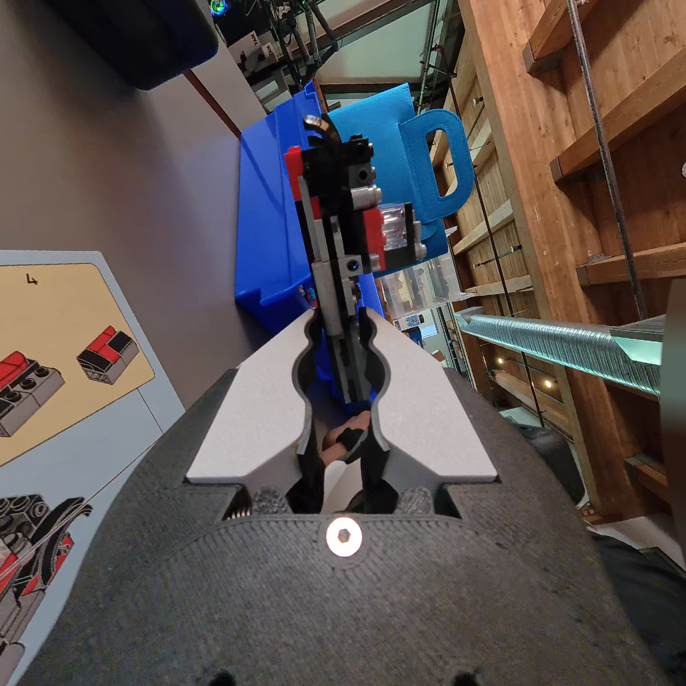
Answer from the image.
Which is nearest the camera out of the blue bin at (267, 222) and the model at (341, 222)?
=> The model.
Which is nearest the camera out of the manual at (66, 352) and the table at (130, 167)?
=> The manual.
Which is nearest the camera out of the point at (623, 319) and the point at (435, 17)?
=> The point at (623, 319).
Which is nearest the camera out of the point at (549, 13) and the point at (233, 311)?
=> The point at (233, 311).
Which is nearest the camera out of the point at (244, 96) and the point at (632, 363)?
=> The point at (244, 96).
